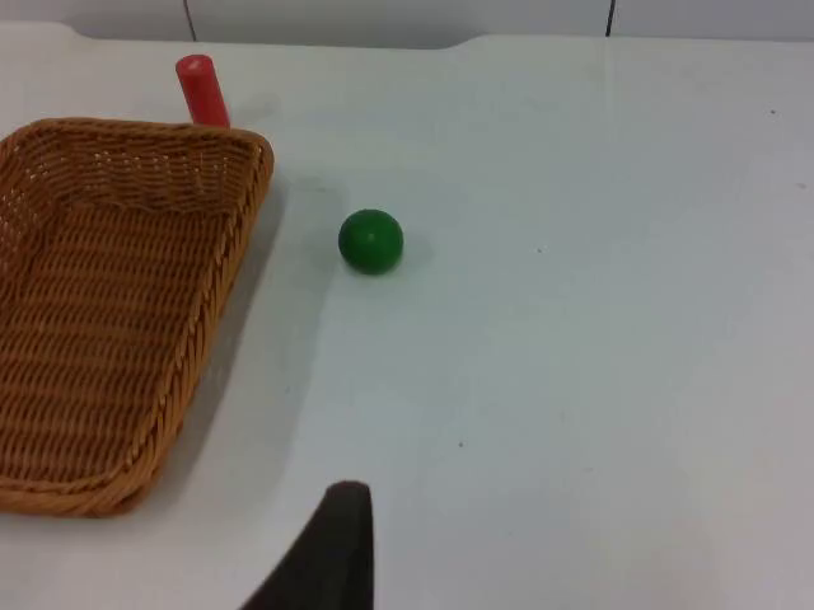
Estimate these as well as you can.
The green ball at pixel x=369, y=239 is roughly 0.04 meters across.
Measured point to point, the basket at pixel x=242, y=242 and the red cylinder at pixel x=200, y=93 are 0.18 meters apart.
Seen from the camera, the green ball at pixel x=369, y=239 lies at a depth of 0.49 meters.
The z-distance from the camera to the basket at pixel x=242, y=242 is 0.48 meters.
